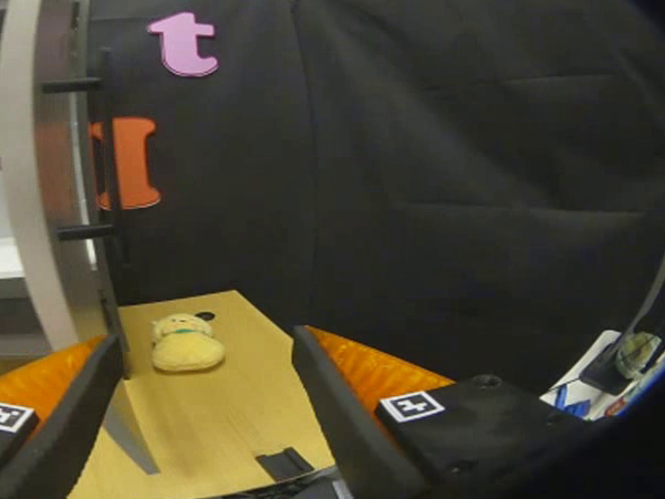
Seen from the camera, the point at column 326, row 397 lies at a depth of 11.5 centimeters.
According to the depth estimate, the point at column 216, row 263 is 106.9 centimeters from the camera.
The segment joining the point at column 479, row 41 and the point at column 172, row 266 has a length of 116.6 centimeters.
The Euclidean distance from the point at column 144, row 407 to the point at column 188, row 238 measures 60.9 centimeters.
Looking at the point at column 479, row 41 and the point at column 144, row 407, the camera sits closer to the point at column 144, row 407.
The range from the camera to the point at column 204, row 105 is 93.0 centimeters.
